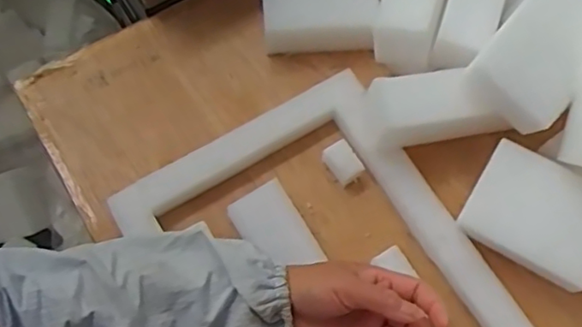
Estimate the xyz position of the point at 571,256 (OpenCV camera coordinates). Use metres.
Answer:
(0.225, 0.074, 0.487)

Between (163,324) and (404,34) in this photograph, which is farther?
(404,34)

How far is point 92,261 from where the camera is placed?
442mm

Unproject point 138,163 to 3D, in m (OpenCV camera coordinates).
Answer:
(-0.145, 0.000, 0.578)

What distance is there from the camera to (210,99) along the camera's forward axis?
61.4cm

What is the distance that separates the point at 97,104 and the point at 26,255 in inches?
7.71

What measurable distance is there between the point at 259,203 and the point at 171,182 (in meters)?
0.083

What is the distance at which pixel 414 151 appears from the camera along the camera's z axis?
57.0 centimetres

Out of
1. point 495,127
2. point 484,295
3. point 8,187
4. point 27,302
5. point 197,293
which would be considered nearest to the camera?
point 27,302

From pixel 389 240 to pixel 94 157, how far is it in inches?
11.26

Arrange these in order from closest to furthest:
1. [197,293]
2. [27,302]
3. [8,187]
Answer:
[27,302] < [197,293] < [8,187]

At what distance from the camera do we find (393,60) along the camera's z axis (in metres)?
0.585

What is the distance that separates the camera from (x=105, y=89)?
23.48 inches

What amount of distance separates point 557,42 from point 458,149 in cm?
13.1

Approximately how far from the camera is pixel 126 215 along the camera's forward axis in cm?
53.9

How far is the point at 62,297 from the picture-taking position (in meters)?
0.413

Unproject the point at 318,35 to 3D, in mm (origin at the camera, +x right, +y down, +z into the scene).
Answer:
(28, -127, 605)

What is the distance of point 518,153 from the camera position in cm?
50.9

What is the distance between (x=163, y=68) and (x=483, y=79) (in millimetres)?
306

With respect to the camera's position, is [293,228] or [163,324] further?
[293,228]

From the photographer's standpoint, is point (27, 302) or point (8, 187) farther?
point (8, 187)

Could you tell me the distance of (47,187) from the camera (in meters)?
1.151

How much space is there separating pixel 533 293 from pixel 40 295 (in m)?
0.405
